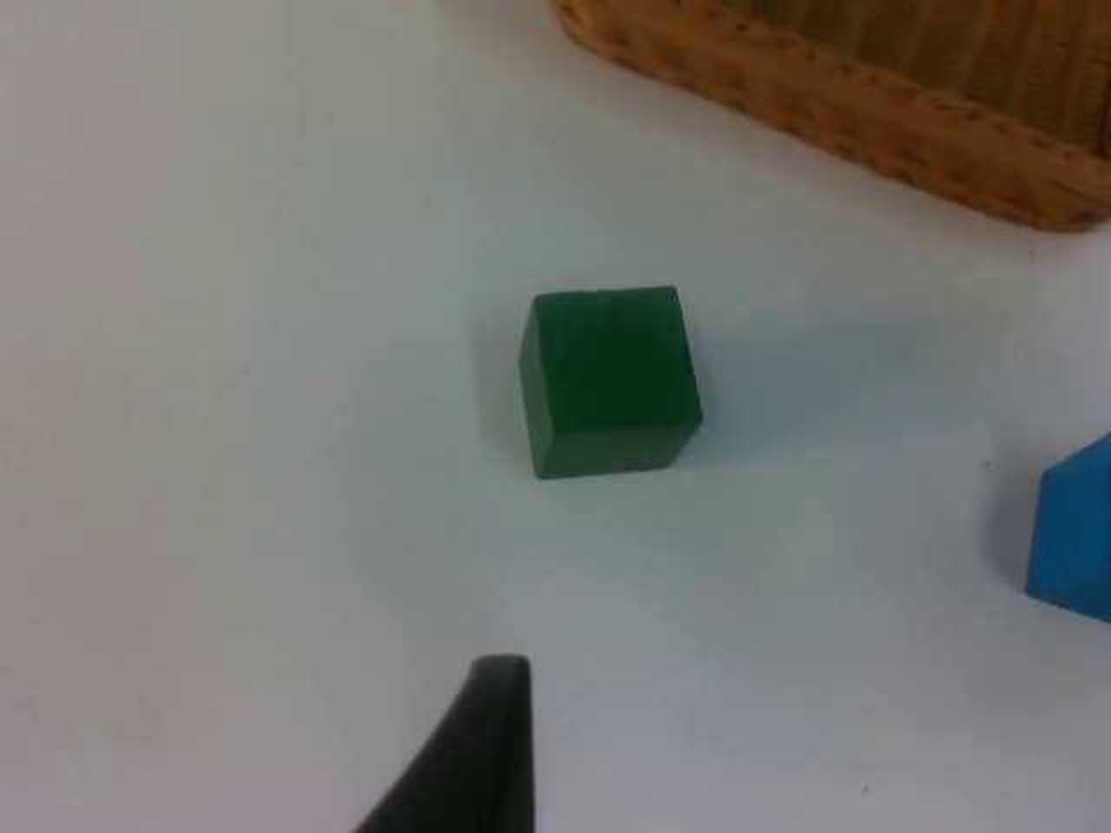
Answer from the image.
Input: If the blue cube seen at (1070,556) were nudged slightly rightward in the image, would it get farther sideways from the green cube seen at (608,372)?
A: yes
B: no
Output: A: yes
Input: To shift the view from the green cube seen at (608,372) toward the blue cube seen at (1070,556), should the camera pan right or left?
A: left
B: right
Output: B: right
